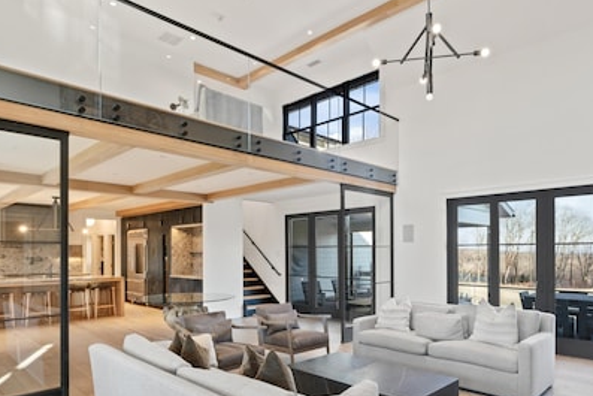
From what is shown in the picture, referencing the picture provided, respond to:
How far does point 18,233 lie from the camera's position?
12.3ft

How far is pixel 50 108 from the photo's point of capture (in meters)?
3.56

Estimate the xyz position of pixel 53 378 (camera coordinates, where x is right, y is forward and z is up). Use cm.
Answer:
(-222, 362, -166)

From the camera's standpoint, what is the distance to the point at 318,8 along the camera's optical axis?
272 inches

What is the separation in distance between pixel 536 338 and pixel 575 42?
172 inches

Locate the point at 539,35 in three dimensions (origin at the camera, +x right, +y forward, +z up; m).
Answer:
(3.55, 6.18, 2.33)

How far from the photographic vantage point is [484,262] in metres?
6.58

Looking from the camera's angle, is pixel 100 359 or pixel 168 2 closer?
pixel 100 359

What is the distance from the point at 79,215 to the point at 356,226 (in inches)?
348

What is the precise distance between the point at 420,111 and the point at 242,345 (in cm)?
527

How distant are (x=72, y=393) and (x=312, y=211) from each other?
637 cm

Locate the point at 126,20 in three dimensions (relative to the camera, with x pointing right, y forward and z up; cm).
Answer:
(-180, 462, 186)

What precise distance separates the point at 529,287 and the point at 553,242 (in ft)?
2.50

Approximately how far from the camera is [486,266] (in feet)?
21.5

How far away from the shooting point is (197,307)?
671 centimetres

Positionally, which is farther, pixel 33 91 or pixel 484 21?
pixel 484 21

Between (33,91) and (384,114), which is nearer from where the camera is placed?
(33,91)

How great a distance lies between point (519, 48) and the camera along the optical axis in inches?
255

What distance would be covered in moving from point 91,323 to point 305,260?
482 centimetres

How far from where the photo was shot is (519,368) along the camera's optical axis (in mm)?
3716

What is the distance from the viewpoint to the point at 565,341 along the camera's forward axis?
566 centimetres

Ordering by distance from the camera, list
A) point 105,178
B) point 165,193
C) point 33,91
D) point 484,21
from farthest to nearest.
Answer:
point 165,193 → point 105,178 → point 484,21 → point 33,91

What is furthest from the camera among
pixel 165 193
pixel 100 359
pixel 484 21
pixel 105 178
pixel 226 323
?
pixel 165 193
